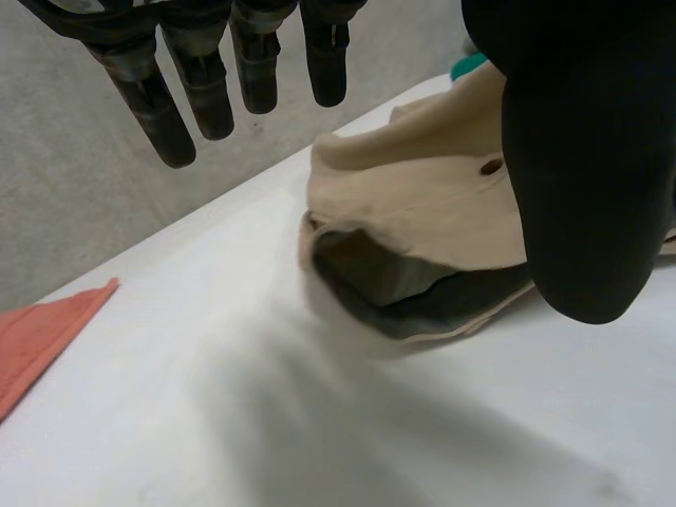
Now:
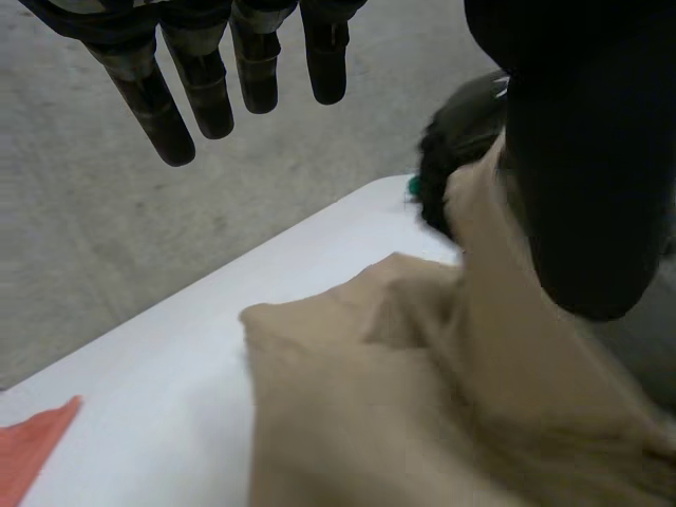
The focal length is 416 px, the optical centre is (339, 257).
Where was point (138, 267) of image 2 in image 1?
[179, 172]
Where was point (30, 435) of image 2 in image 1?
[75, 306]
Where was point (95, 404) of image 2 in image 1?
[130, 284]
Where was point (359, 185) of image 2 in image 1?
[408, 86]
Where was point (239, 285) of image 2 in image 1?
[272, 186]
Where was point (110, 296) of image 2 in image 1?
[154, 199]
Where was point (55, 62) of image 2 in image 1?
out of view
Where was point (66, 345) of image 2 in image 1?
[118, 244]
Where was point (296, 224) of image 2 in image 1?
[337, 129]
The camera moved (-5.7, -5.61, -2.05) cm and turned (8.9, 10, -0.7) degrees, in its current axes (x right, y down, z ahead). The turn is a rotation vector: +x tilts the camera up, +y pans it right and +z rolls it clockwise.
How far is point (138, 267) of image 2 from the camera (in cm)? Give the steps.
In image 1: (179, 172)
Lens distortion: small
With the camera's turn undone = (179, 172) rotated by (-8.9, -10, 0.7) degrees = (94, 231)
Disparity in x = 94 - 138 = -44 px
Pixels from centre = 94 - 339 = -245 px
Depth = (focal length × move right - pixels from centre × move ahead) / disparity = (416 × (-5.7) - (-245) × (-2.05)) / (-44) = (-2371.2 - 502.25) / (-44) = -2873.45 / (-44) = 65.3 cm
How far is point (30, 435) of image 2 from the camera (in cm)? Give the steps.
In image 1: (75, 306)
Lens distortion: small
With the camera's turn undone = (75, 306) rotated by (-8.9, -10, 0.7) degrees = (-54, 381)
Disparity in x = -54 - 30 = -84 px
Pixels from centre = -54 - 339 = -393 px
Depth = (focal length × move right - pixels from centre × move ahead) / disparity = (416 × (-5.7) - (-393) × (-2.05)) / (-84) = (-2371.2 - 805.65) / (-84) = -3176.85 / (-84) = 37.8 cm
